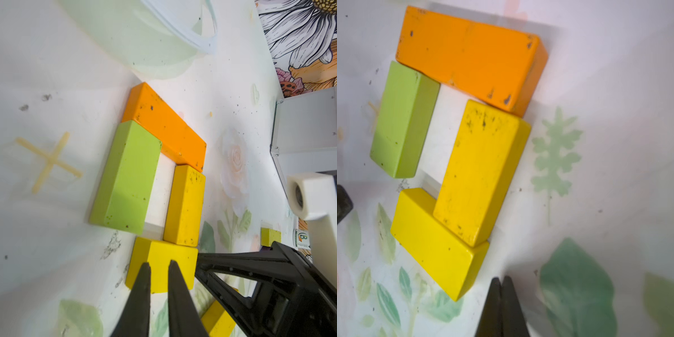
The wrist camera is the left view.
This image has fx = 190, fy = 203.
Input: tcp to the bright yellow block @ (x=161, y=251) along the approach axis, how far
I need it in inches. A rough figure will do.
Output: 1 in
